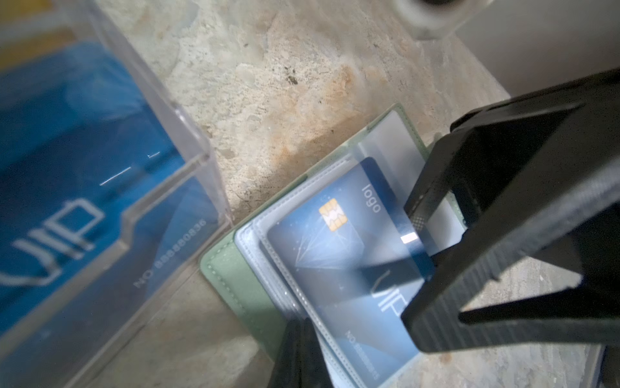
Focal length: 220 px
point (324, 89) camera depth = 136mm
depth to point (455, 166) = 96mm
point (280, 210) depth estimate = 91mm
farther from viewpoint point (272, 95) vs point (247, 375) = Point (272, 95)
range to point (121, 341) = 72mm
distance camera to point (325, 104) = 134mm
